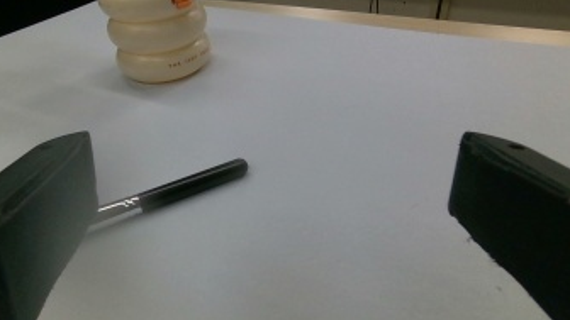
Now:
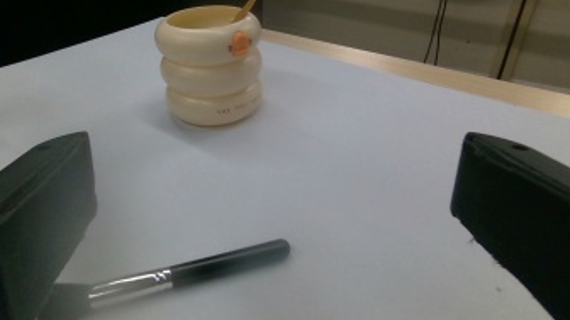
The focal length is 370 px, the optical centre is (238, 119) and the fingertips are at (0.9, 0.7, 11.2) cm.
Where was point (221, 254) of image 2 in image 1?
[183, 178]
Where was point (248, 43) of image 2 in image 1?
out of view
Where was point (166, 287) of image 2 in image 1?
[136, 213]
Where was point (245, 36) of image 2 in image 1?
out of view
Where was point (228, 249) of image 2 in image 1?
[189, 173]
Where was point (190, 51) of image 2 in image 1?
[135, 7]
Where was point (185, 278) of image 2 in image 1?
[153, 202]
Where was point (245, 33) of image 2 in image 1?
out of view
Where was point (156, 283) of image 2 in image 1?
[127, 209]
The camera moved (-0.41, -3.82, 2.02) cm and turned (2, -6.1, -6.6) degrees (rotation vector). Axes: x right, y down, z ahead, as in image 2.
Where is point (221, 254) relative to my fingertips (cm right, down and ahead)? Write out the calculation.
In image 1: (183, 178)
Lens distortion: small
With the camera's turn undone = (183, 178) rotated by (-2, 6.1, 6.6) degrees = (215, 186)
Parallax in y = 186 - 254 = -68 px
Pixels from centre = 186 - 119 = 67 px
Depth = (focal length × move down - pixels from centre × move ahead) / parallax = (370 × (-3.82) - 67 × 2.02) / (-68) = (-1413.4 - 135.34) / (-68) = -1548.74 / (-68) = 22.8 cm
Right of the camera = (x - centre x) × depth / focal length = (221 - 238) × 22.8 / 370 = -1.0 cm
Down from the camera = (y - centre y) × depth / focal length = (254 - 119) × 22.8 / 370 = 8.3 cm
From the fingertips = (right, down, depth) - fingertips = (-1.0, 8.3, 22.8) - (0.9, 0.7, 11.2) = (-1.9, 7.6, 11.6) cm
Would the fingertips close on that exact spot? no
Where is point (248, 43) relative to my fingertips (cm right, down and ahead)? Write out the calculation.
In image 1: out of view, so can't triangulate
Depth by eye ≈ 32.9 cm
Right of the camera = (x - centre x) × depth / focal length = (248 - 238) × 32.9 / 370 = 0.9 cm
Down from the camera = (y - centre y) × depth / focal length = (43 - 119) × 32.9 / 370 = -6.8 cm
From the fingertips = (right, down, depth) - fingertips = (0.9, -6.8, 32.9) - (0.9, 0.7, 11.2) = (0.0, -7.5, 21.7) cm
Would the fingertips close on that exact spot? no
